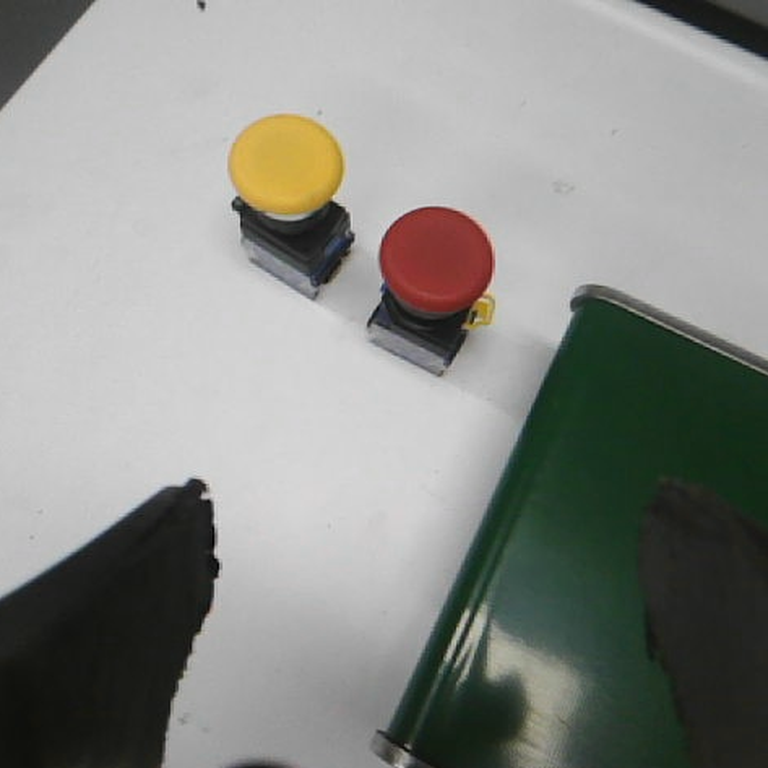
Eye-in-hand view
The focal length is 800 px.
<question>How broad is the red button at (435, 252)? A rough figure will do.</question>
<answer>I'd say 4 cm.</answer>
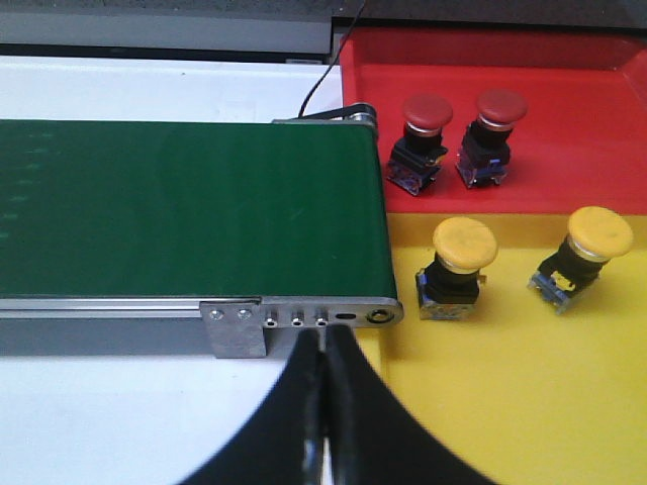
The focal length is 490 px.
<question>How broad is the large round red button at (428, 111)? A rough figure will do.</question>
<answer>I'd say 4 cm.</answer>
